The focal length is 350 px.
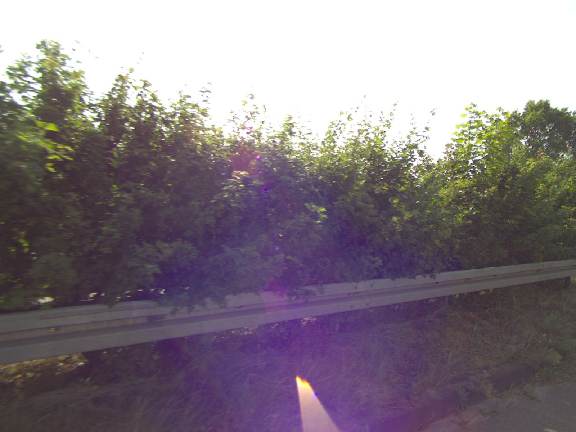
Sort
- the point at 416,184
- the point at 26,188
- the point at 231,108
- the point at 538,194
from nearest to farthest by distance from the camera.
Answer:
the point at 26,188, the point at 231,108, the point at 416,184, the point at 538,194

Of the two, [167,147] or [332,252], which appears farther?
[332,252]

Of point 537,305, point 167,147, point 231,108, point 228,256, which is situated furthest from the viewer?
point 537,305

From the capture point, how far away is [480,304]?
549 centimetres

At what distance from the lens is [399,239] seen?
3.58 metres

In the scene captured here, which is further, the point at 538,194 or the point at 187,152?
the point at 538,194

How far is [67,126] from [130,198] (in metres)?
0.64

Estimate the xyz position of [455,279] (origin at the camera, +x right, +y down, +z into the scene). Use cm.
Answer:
(217, 80, 472)

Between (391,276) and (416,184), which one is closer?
(391,276)

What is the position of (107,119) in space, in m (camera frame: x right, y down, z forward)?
(-1.42, -0.73, 2.74)

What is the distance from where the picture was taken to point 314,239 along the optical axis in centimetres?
287

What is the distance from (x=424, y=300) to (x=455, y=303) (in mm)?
902

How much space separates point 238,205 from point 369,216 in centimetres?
144

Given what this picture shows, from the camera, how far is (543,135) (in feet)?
148

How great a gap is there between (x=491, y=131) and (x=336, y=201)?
13.1ft

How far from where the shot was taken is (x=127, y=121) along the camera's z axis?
2922 mm

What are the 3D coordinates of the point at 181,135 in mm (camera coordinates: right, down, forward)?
(-809, -589, 2655)

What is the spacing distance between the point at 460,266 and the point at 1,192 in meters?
4.92

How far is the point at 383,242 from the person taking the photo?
3.71 m

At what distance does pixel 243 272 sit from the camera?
2.50 meters

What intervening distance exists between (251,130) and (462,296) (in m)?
4.13

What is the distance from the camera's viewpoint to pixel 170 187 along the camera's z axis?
2906mm

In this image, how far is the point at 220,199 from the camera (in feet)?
8.59
